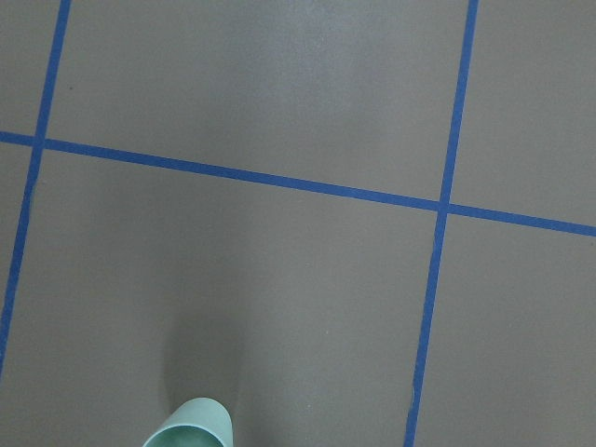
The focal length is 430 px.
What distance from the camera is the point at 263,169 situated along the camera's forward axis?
0.42 metres

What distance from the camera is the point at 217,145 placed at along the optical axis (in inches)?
16.68

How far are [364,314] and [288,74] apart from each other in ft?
0.82

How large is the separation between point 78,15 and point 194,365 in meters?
0.36

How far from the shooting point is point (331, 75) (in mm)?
431

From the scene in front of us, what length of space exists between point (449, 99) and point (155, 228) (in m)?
0.32

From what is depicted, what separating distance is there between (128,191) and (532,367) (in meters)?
0.44

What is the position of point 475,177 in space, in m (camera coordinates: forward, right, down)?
(0.436, 0.180, -0.045)

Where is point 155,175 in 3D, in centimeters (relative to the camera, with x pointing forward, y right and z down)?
(42.0, -14.0, -4.5)

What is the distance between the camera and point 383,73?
0.43m

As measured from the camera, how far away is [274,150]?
42.6 cm

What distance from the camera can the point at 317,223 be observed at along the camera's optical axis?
427mm

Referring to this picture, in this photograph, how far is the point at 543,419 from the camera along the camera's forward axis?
1.423 ft

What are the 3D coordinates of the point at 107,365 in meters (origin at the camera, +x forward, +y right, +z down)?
(0.413, -0.183, 0.138)

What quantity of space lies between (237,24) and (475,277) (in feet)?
1.14

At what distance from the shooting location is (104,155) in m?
0.42

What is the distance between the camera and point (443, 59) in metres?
0.44

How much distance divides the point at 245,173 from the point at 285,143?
50mm
